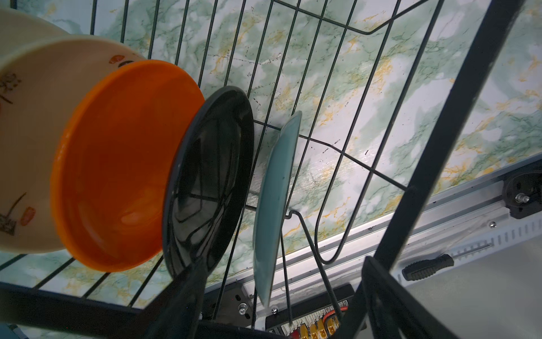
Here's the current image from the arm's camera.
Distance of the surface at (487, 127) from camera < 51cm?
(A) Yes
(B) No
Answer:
A
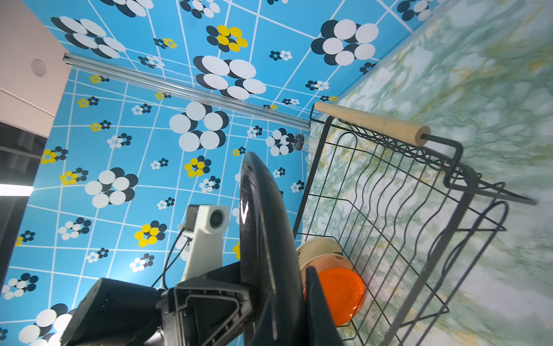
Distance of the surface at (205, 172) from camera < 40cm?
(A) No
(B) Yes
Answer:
A
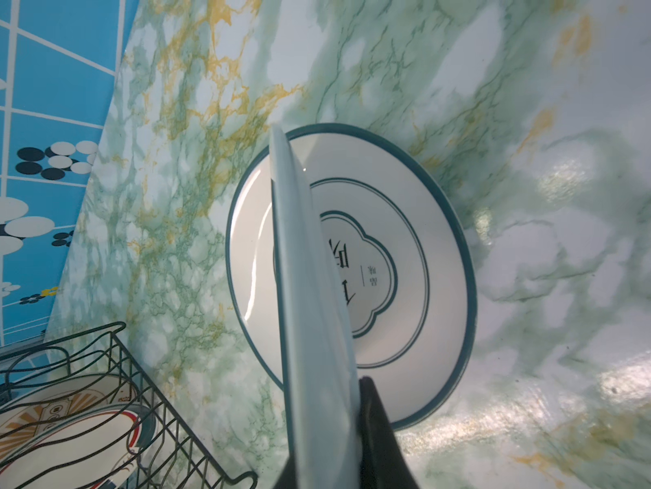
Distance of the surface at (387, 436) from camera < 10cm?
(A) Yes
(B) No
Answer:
A
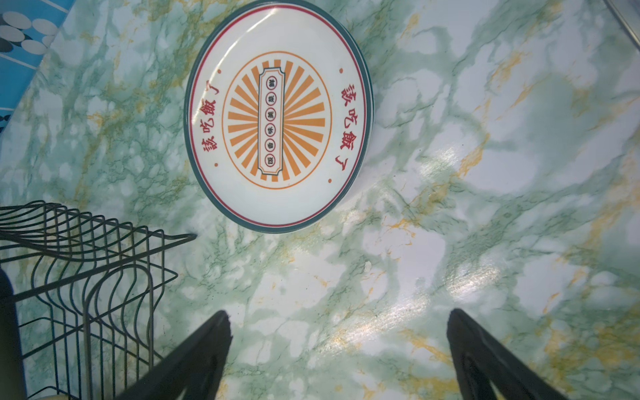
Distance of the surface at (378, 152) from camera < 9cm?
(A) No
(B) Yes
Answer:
A
